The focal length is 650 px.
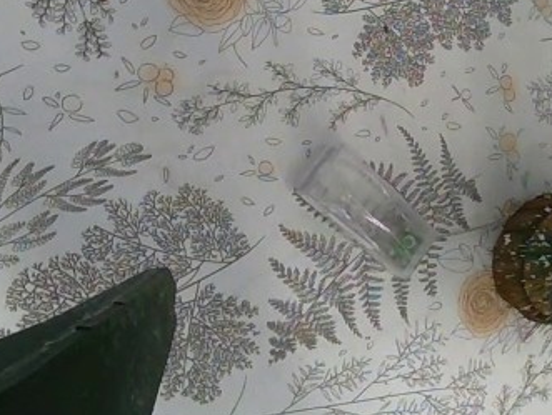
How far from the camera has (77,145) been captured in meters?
0.304

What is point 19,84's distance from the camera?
0.296 m

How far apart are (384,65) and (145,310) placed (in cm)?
25.5

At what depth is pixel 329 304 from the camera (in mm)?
347

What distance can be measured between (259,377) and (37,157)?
0.487 feet

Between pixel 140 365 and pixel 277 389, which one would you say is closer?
pixel 140 365

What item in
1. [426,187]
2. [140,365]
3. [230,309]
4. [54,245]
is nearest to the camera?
[140,365]

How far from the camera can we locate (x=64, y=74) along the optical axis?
0.301 m

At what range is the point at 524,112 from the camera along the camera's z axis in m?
0.388

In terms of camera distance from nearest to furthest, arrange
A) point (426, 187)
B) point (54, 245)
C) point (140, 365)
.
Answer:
point (140, 365), point (54, 245), point (426, 187)

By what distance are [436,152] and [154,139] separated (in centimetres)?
15.7

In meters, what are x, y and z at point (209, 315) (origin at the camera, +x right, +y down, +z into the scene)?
(-0.032, 0.053, 0.326)

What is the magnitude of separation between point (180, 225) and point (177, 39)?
0.089 metres

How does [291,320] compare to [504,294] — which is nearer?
[291,320]

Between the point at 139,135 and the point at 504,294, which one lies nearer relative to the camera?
the point at 139,135

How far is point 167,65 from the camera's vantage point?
1.037 ft

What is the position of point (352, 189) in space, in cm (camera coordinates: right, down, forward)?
(4.0, -0.9, 33.3)

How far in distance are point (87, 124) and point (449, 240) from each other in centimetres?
20.5

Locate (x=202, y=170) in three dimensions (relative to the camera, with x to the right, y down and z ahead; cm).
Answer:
(-3.4, -1.8, 32.3)

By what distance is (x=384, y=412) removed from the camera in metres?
0.360

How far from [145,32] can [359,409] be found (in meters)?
0.224

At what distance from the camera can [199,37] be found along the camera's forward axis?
1.051 ft

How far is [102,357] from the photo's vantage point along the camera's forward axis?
0.115 m
